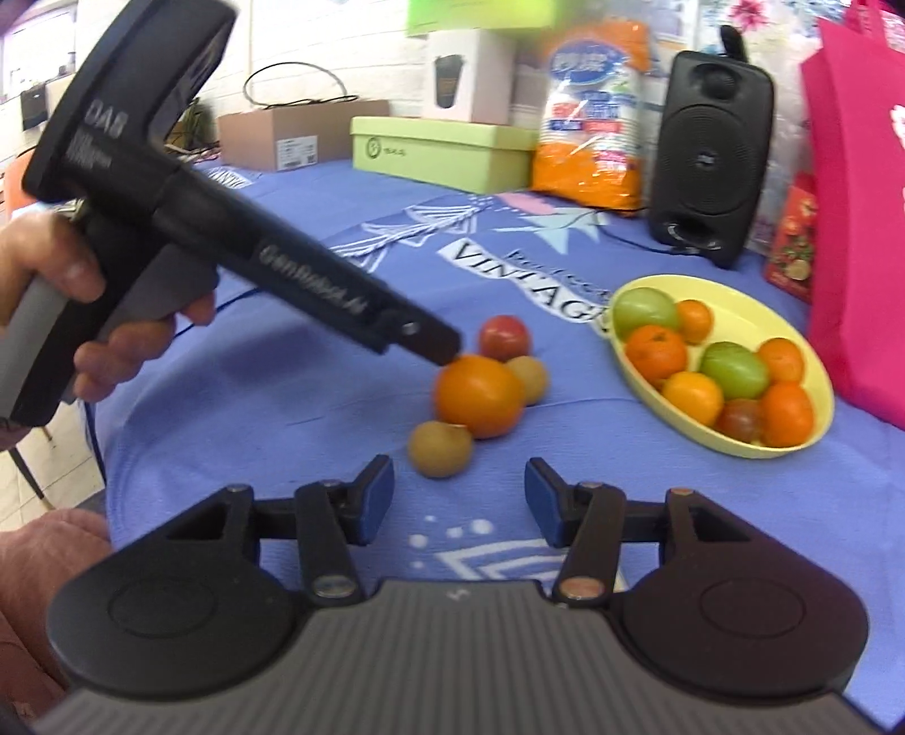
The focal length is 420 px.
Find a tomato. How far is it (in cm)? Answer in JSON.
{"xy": [504, 338], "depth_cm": 23.9}
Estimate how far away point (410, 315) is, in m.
0.154
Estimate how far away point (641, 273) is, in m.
0.351
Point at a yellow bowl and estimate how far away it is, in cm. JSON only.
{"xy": [742, 320], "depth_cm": 29.3}
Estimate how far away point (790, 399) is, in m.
0.185
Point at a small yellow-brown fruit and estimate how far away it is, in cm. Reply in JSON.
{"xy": [441, 448], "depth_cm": 16.8}
